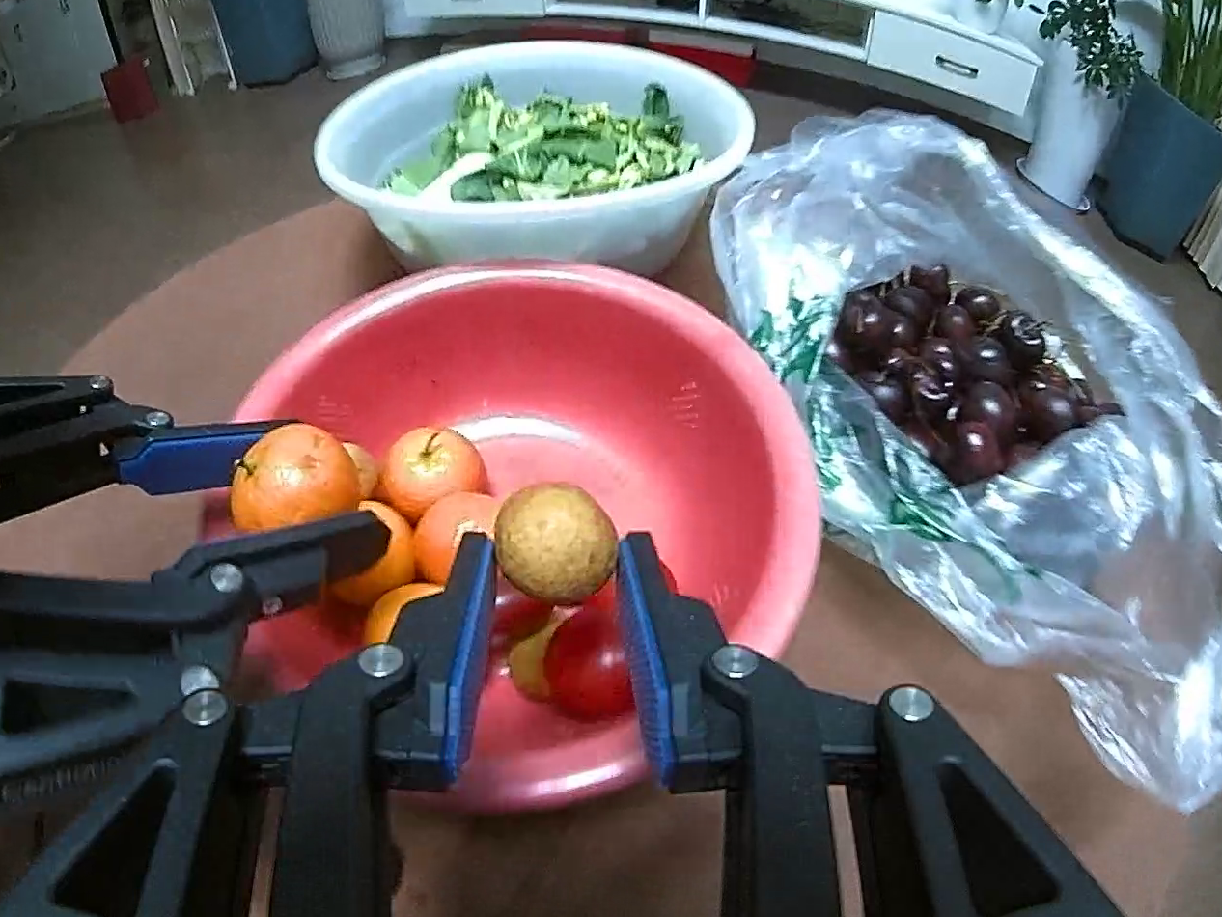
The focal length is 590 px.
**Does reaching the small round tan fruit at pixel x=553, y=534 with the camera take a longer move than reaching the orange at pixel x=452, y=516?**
no

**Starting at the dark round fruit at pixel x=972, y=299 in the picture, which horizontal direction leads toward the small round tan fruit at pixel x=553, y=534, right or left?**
left

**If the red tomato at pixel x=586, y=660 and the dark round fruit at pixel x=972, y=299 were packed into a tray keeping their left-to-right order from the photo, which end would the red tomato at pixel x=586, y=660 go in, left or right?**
left

